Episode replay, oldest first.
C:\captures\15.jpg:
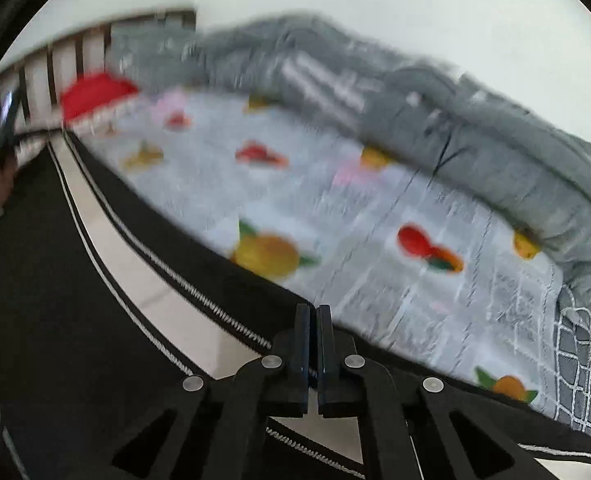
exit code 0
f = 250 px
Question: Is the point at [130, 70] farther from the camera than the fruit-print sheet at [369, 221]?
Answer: yep

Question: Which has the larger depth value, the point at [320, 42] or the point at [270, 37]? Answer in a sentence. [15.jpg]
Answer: From the camera's viewpoint, the farther of the point at [320, 42] and the point at [270, 37] is the point at [270, 37].

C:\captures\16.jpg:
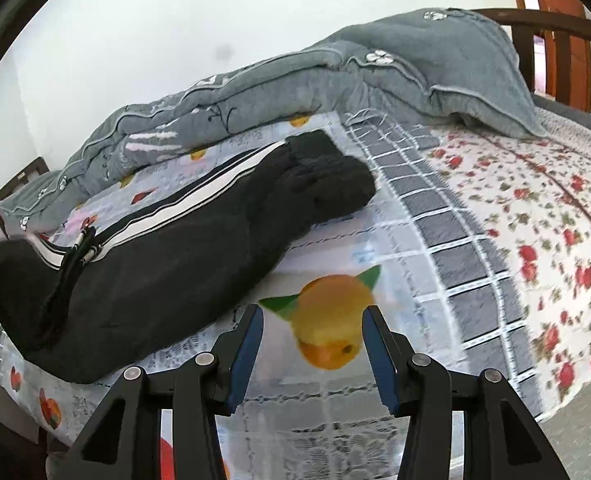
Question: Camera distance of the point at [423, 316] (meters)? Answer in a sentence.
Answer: The distance between the camera and the point at [423, 316] comes out to 0.136 m.

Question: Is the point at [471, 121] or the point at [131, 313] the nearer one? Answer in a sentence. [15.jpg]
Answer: In the comparison between the point at [471, 121] and the point at [131, 313], the closer to the camera is the point at [131, 313].

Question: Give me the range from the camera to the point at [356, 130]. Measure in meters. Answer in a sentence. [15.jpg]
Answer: In camera coordinates, the point at [356, 130] has a depth of 0.315 m.

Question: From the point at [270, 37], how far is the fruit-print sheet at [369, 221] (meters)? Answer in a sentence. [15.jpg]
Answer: The real-world distance between the point at [270, 37] and the fruit-print sheet at [369, 221] is approximately 0.457 m.

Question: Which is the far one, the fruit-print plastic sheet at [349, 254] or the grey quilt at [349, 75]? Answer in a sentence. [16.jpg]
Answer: Ranking the fruit-print plastic sheet at [349, 254] and the grey quilt at [349, 75] by depth, the farther comes out as the grey quilt.

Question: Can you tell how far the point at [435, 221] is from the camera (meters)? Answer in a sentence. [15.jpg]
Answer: The distance between the camera and the point at [435, 221] comes out to 0.266 m.

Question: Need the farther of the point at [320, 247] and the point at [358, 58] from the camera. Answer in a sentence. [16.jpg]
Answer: Between the point at [320, 247] and the point at [358, 58], the more distant from the lens is the point at [358, 58].

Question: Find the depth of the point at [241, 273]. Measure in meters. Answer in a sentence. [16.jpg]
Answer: From the lens, the point at [241, 273] is about 0.177 m away.

